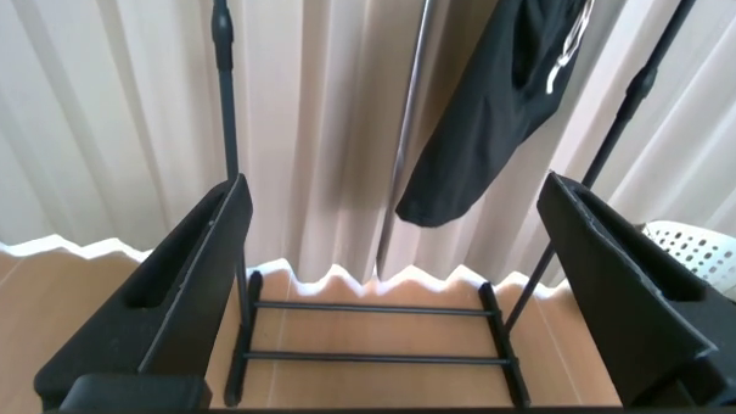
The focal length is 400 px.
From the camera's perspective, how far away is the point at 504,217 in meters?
1.196

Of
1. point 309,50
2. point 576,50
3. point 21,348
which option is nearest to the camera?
point 576,50

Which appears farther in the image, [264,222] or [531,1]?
[264,222]

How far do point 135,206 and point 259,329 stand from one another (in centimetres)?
51.1

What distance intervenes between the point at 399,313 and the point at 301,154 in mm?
585

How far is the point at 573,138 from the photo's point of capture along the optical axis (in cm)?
103.6

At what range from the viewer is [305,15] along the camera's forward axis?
814mm

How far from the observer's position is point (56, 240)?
1.270 m

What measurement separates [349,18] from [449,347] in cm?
92.2

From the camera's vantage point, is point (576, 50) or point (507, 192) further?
point (507, 192)

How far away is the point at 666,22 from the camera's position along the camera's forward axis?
2.865 feet

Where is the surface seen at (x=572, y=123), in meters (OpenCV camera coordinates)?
(0.500, -0.205, 0.970)

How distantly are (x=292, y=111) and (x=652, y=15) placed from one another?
0.842 metres

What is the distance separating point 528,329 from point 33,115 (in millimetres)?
1497

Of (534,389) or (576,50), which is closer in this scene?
(576,50)

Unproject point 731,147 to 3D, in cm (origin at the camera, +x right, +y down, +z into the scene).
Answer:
(97.4, -15.8, 105.7)

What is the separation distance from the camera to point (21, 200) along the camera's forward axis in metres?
1.153

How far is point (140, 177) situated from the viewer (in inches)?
43.05

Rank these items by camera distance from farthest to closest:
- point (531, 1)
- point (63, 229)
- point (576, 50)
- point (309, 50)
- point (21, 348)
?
1. point (63, 229)
2. point (21, 348)
3. point (309, 50)
4. point (576, 50)
5. point (531, 1)

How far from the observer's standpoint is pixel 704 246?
1.260 meters

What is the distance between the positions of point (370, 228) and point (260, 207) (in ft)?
1.042

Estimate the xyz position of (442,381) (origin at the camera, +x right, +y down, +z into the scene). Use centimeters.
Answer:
(20.3, 47.8, 109.7)

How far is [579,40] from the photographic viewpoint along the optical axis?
0.651 m
